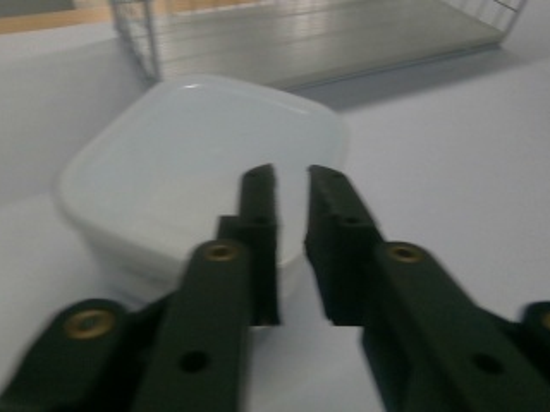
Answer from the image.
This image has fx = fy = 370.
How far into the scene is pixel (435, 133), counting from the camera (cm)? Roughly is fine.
Roughly 31 centimetres from the viewpoint.
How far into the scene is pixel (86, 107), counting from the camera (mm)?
Maybe 294 millimetres.
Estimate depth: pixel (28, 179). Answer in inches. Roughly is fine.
Its depth is about 9 inches.
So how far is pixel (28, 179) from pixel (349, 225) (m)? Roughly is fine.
Around 0.24 metres, point to point.
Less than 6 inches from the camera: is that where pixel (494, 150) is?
No.
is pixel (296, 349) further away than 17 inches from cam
No.
